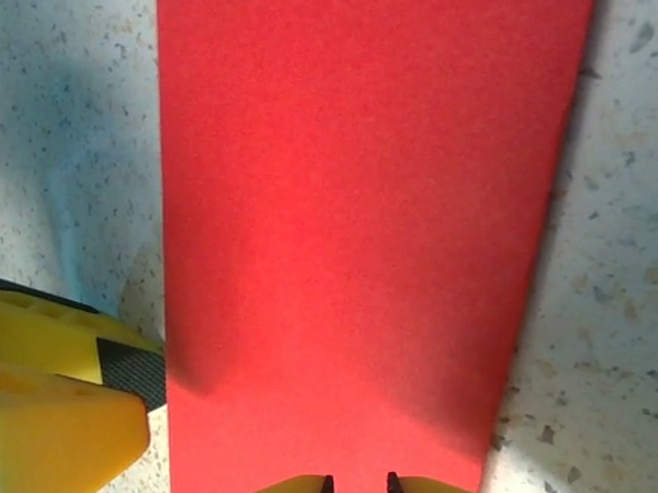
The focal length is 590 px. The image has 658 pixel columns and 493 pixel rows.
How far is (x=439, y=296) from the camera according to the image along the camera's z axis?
0.102 metres

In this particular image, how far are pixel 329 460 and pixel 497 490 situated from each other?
0.043m

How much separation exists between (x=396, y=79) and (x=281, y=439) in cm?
8.9

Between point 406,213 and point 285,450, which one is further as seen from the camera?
point 285,450

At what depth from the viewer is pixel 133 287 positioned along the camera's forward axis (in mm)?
184

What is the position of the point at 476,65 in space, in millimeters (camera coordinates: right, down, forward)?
(22, -27, 89)

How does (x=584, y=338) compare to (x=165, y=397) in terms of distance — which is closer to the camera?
(x=584, y=338)

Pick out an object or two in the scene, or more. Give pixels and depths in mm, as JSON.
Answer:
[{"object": "paper", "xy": [365, 143], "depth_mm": 107}]

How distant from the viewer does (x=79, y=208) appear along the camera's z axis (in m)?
0.200

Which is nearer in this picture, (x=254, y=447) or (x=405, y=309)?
(x=405, y=309)

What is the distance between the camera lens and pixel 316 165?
0.383ft

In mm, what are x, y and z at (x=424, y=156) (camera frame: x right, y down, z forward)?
(16, -15, 99)

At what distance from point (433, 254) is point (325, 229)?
0.026m

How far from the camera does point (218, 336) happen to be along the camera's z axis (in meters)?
0.151

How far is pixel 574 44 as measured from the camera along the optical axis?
0.258 ft

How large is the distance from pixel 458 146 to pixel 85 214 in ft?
0.474

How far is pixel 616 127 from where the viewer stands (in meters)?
0.077

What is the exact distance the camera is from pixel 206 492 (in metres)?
0.174
